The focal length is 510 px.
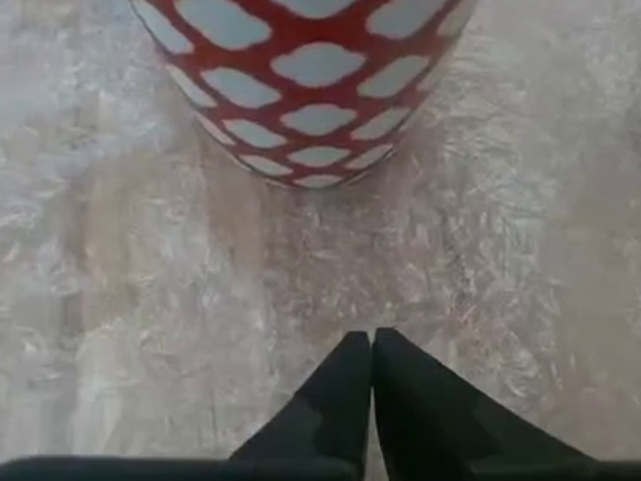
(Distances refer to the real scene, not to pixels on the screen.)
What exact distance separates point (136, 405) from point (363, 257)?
0.239ft

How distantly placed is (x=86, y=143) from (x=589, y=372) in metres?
0.164

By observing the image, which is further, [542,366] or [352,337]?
[542,366]

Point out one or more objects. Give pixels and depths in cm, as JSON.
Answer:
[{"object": "bubble wrap", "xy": [382, 274], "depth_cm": 14.6}]

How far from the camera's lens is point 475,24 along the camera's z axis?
0.189 metres

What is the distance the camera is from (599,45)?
186 mm

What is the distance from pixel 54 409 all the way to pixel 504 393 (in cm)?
11.6

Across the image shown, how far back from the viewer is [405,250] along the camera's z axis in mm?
149

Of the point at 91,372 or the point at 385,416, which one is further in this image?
the point at 91,372

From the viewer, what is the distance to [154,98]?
0.173 meters

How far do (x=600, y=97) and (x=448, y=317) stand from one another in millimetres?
98

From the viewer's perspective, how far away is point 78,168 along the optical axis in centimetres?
16.1

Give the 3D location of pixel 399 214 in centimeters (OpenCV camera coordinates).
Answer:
(2.4, -0.8, 15.4)

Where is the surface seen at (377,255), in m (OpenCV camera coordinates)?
(0.016, 0.004, 0.149)

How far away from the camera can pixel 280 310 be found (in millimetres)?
141

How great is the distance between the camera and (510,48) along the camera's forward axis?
185 mm

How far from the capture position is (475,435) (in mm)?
61
